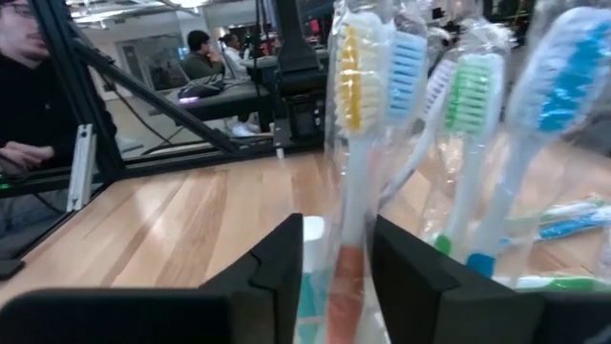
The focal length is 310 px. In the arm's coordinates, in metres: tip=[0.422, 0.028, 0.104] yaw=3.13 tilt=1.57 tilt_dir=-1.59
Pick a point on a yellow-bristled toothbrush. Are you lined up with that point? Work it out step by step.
Yellow-bristled toothbrush: pixel (355, 96)
Where the gripper would land if lowered straight down: below the image
Offset right in the image ≈ 0.010 m
Offset up in the image ≈ -0.008 m (measured parallel to the ground, though from here the point appears above the landing spot)
Image right, in the arm's axes = (cos(yaw), sin(yaw)) = (cos(3.13), sin(3.13)) = (-1.000, 0.012)
Image up, in the arm's axes = (-sin(yaw), cos(yaw)) = (-0.012, -1.000)
Move = offset right * image right + offset up * image up = 0.010 * (-1.000, 0.012) + (-0.008) * (-0.012, -1.000) = (-0.010, 0.008) m
Target = tip + move = (0.422, 0.028) + (-0.010, 0.008) = (0.412, 0.036) m
Length of the move = sqrt((-0.010)^2 + 0.008^2) = 0.013 m
Lined up (within 0.02 m)? 0.013 < 0.02, so yes
